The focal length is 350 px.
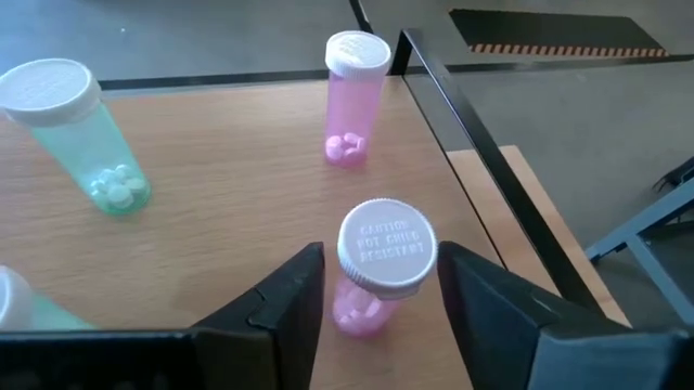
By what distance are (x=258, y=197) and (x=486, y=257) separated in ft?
0.367

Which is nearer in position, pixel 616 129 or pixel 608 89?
pixel 616 129

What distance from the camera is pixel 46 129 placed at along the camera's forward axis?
110 mm

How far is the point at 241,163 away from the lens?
180mm

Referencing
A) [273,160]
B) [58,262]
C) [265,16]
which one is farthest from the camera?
[265,16]

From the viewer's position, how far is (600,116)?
194.7cm

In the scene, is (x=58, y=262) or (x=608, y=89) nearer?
(x=58, y=262)

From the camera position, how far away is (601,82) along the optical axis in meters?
2.169

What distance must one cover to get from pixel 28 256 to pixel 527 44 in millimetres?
2725

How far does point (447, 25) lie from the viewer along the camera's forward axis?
7.668ft

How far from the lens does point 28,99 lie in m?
0.106

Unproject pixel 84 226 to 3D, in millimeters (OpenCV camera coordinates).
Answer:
(-117, 14, 151)

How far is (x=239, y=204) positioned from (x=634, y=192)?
2.000m

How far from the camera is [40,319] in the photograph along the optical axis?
0.278ft

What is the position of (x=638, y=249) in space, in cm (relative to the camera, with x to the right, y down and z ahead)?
(96.8, 18.5, 118.4)

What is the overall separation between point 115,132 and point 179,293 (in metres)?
0.066

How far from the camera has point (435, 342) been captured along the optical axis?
13.9 cm
